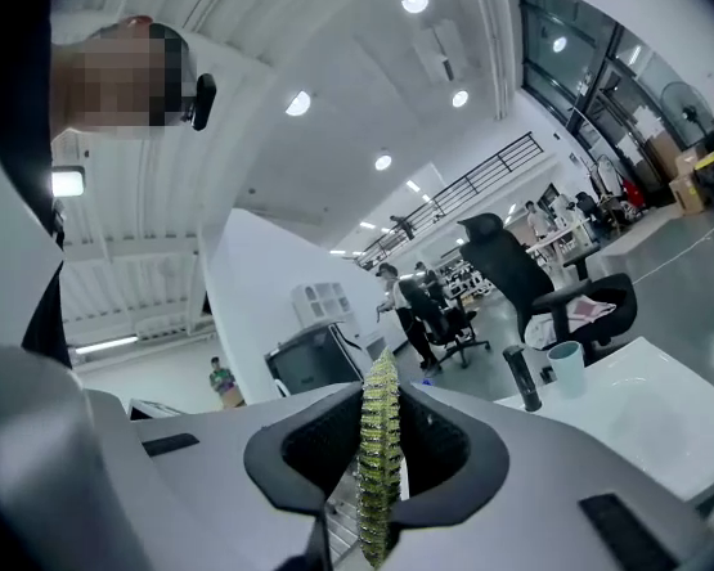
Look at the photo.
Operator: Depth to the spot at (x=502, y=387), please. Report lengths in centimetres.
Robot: I'd estimate 109.3 cm.
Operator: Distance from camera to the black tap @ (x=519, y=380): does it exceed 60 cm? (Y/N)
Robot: N.
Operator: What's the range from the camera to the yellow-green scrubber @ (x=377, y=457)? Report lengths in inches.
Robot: About 2.9 in.
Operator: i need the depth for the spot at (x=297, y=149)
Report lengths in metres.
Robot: I'd estimate 3.960 m.
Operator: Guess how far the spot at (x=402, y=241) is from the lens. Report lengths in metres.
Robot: The spot at (x=402, y=241) sits about 6.280 m away.
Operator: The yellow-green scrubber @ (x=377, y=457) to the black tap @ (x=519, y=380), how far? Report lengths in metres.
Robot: roughly 0.471 m
